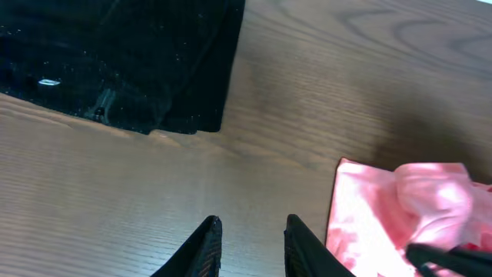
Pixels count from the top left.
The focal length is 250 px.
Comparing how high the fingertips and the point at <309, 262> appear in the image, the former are higher.
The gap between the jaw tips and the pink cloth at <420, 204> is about 21cm.
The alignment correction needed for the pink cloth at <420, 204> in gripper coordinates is 16cm to the right and 8cm down.
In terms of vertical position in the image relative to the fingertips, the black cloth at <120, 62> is further up.
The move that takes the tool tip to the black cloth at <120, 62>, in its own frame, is 15cm to the left, 3cm up and 22cm forward.
